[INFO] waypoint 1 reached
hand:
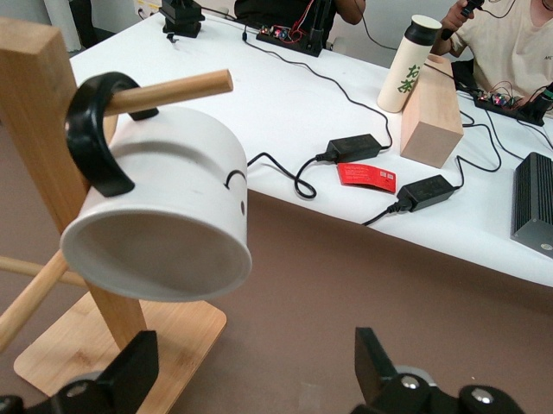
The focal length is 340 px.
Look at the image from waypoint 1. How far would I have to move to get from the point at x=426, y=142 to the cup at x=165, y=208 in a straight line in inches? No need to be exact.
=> 26
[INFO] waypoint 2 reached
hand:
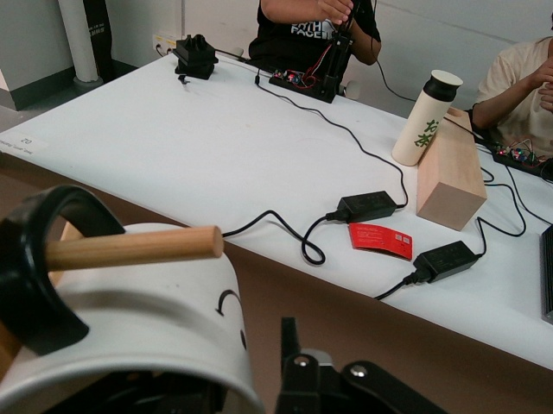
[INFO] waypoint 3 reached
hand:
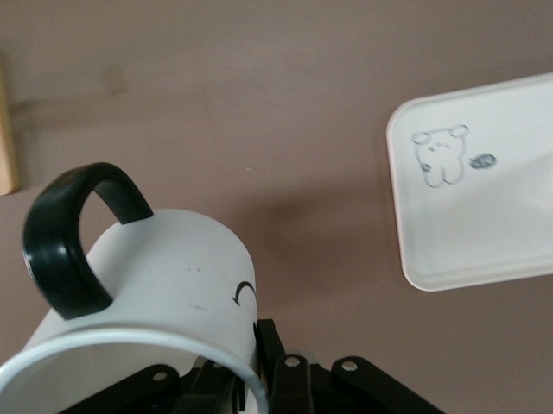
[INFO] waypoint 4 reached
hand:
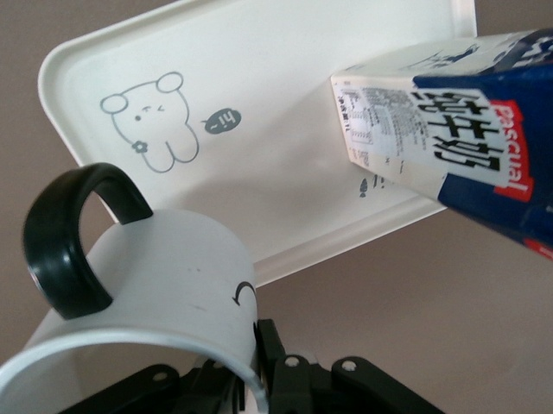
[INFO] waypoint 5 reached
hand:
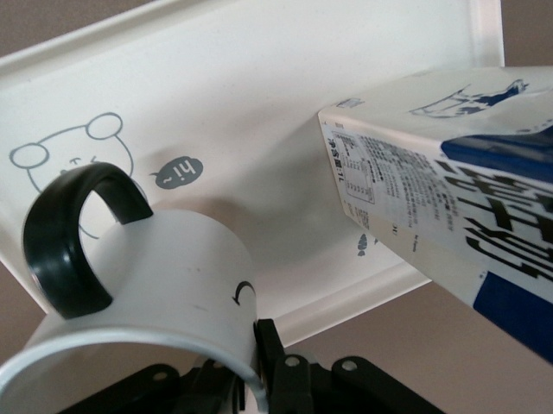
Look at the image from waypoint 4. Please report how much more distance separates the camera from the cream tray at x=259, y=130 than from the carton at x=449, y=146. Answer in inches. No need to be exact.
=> 4
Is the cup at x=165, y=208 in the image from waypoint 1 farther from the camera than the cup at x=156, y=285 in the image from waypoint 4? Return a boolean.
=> true
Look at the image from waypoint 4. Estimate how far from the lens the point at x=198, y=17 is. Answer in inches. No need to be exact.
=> 9
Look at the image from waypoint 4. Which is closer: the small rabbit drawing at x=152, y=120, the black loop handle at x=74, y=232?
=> black loop handle
